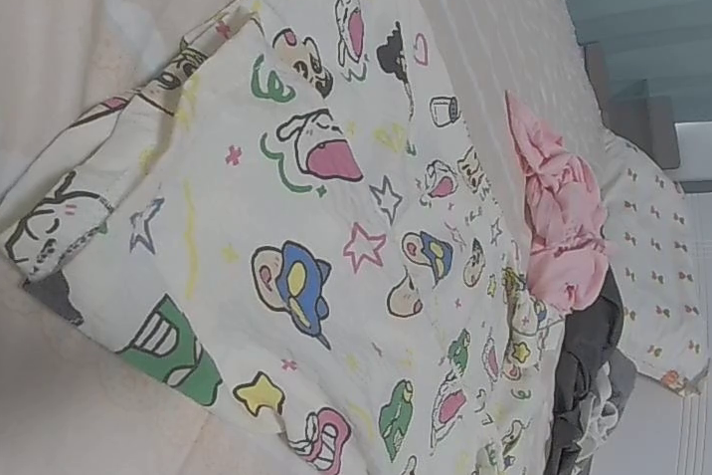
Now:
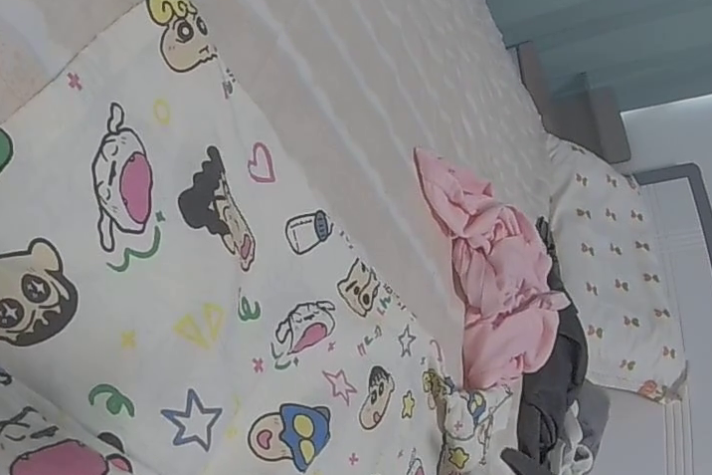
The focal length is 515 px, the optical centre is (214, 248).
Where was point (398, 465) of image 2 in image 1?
[481, 332]
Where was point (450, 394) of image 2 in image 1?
[522, 292]
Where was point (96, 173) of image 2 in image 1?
[337, 12]
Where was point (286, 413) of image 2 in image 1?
[425, 238]
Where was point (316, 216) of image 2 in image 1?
[451, 101]
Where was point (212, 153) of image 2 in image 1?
[397, 27]
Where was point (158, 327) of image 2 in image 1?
[366, 128]
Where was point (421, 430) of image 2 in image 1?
[497, 314]
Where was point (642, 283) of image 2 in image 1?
[677, 279]
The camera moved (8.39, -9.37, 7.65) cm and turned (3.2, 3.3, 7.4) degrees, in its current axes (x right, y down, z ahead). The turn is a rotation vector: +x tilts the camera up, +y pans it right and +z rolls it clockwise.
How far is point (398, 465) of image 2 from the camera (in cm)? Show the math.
In image 1: (481, 332)
Lens distortion: too large to triangulate
Depth ≈ 36.4 cm
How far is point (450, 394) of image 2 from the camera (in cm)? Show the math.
In image 1: (522, 292)
Lens distortion: too large to triangulate
Depth ≈ 41.3 cm
